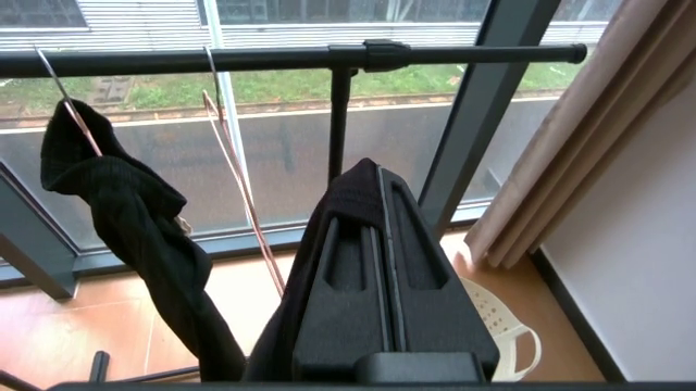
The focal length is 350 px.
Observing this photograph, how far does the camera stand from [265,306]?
144.0 centimetres

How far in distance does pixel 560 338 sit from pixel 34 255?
6.727 feet

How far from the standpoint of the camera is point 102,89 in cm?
101.8

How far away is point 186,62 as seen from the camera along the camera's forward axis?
1.159ft

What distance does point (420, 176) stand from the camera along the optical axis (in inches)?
62.76

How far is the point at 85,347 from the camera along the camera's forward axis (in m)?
1.307

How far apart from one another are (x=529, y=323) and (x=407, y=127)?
0.962 m

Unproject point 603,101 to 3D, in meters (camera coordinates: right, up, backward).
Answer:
(0.737, 0.283, -1.014)

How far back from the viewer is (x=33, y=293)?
1411mm

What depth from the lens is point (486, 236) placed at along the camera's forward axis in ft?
4.912

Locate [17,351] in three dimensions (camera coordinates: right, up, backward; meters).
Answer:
(-1.218, -0.560, -1.279)

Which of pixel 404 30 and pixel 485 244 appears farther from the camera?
pixel 485 244

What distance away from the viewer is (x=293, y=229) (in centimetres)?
161.4

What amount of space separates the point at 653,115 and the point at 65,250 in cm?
216.0

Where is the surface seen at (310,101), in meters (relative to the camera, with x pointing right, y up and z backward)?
(-0.128, 0.326, -1.180)

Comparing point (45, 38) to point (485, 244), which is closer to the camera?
point (45, 38)

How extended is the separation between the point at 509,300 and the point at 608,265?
1.315 ft

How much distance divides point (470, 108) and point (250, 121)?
74.4 centimetres

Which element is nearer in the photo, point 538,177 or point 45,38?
point 45,38

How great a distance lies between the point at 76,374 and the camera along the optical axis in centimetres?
124.0

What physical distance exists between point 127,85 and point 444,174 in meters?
1.128
